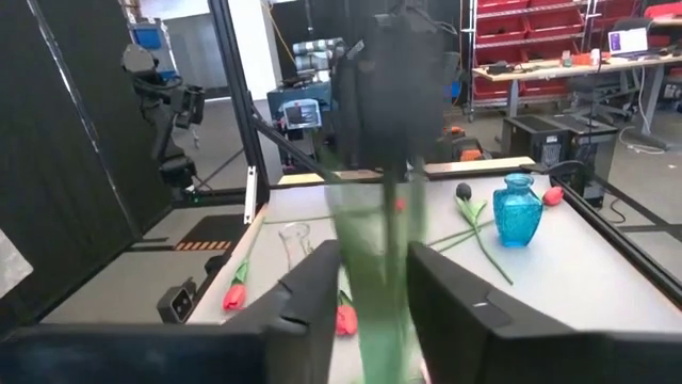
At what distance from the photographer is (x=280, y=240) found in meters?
0.748

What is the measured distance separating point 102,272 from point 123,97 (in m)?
1.263

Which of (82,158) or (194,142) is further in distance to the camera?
(194,142)

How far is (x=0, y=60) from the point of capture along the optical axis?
5.863 ft

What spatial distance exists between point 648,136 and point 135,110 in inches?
173.44

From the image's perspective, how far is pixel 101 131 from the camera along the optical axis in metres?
2.346

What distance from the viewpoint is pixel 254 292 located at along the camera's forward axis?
599 mm

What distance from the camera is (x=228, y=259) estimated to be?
70.1 cm

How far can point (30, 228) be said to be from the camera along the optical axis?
74.07 inches

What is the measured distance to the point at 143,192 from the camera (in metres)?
2.690

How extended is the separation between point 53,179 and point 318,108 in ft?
5.867

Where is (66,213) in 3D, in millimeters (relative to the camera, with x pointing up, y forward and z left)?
(-121, 2076, 1677)

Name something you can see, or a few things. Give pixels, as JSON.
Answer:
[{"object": "blurred black tulip", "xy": [389, 86]}]

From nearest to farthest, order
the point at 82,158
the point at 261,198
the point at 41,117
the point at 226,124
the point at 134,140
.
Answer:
the point at 261,198 < the point at 41,117 < the point at 82,158 < the point at 134,140 < the point at 226,124

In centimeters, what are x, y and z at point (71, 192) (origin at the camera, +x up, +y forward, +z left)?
(0.9, 211.8, 167.7)

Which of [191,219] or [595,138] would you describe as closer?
[595,138]

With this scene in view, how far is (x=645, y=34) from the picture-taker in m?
2.927

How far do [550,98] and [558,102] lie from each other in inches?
4.25
